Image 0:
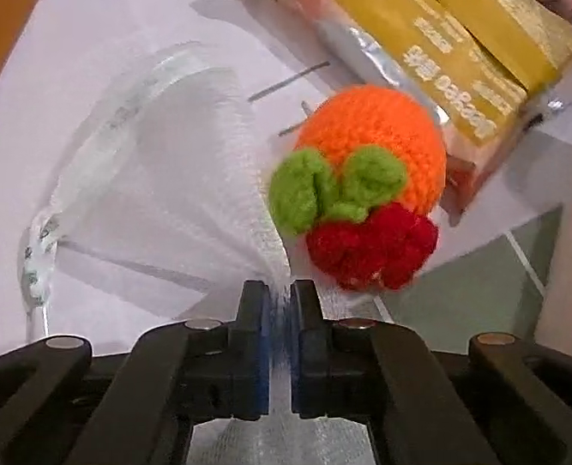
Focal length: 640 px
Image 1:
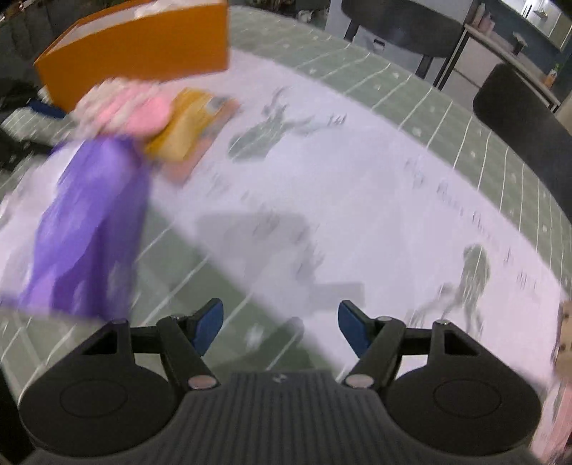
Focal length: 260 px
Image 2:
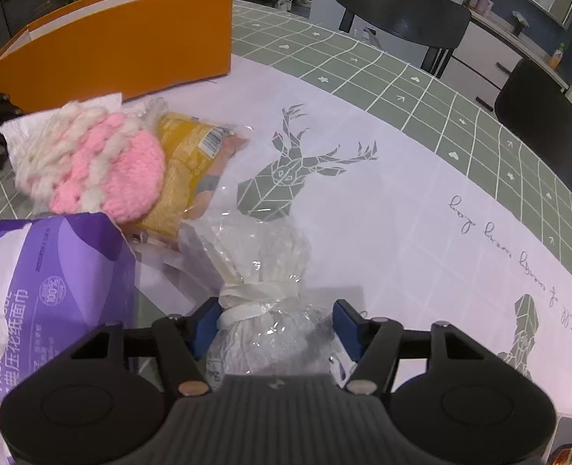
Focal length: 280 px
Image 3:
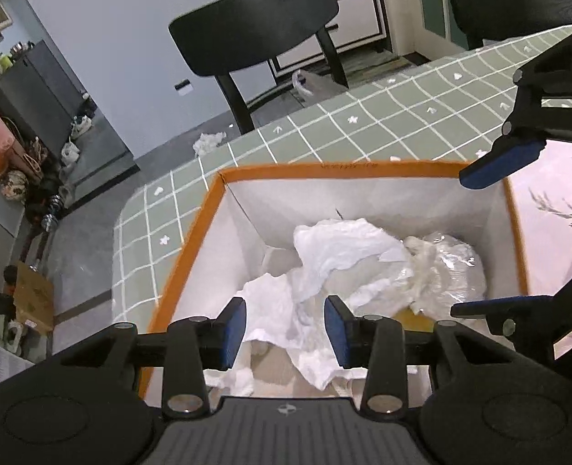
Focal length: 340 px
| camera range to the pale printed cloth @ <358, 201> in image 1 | 0.251 m. |
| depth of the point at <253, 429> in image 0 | 0.164 m. |
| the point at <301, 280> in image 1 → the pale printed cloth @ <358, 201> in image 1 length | 0.099 m. |
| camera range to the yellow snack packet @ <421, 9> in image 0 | 0.187 m. |
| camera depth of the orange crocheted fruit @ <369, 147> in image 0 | 0.154 m. |
